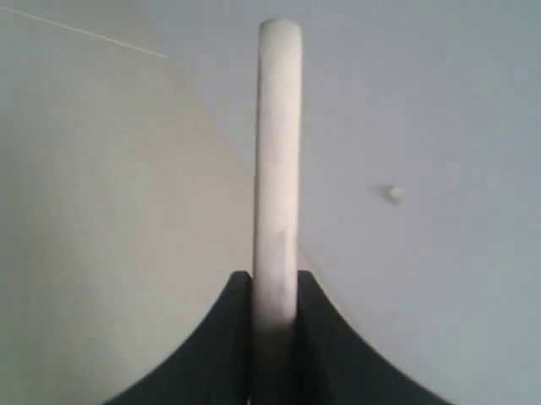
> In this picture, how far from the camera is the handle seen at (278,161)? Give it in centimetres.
8.9 centimetres
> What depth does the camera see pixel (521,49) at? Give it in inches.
12.9 inches
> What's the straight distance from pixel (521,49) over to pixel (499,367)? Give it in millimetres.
249 millimetres
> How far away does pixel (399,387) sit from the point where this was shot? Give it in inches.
2.6 inches
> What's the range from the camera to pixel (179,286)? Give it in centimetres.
34.5 centimetres
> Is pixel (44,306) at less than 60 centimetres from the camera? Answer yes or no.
yes
